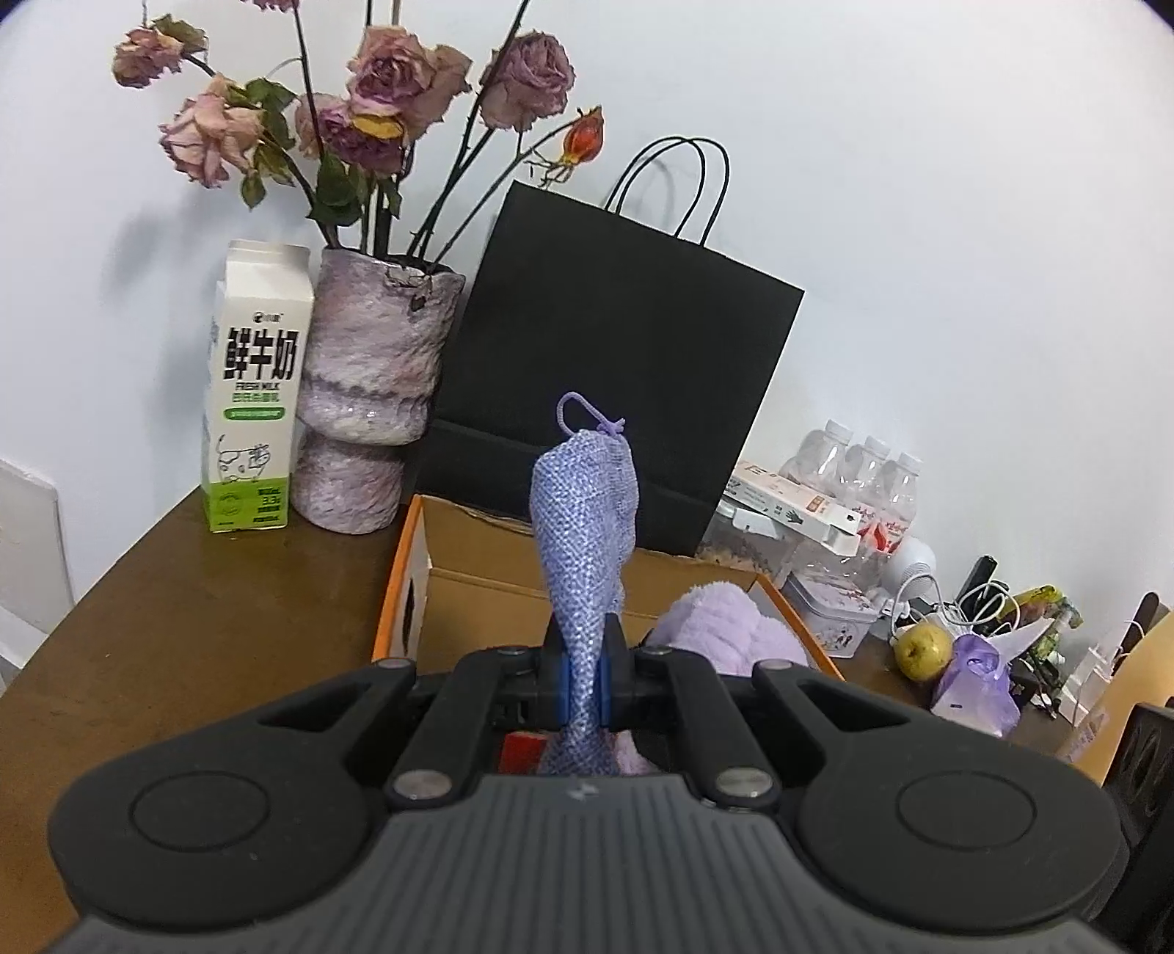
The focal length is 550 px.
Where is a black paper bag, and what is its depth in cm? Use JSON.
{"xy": [616, 366], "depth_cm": 42.4}
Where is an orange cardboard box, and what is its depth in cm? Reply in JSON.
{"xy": [400, 587], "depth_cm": 31.2}
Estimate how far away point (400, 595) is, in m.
0.312
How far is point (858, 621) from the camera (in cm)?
52.6
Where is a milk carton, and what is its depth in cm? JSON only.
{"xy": [253, 396], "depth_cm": 35.6}
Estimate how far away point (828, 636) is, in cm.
52.2
